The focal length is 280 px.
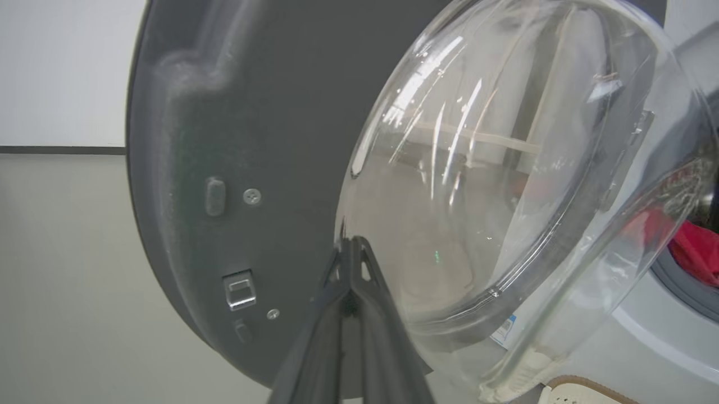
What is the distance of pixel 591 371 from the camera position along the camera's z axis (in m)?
0.426

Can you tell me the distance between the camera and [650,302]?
34.2 cm

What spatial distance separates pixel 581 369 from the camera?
43.7 cm

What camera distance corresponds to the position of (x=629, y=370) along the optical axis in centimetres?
38.2
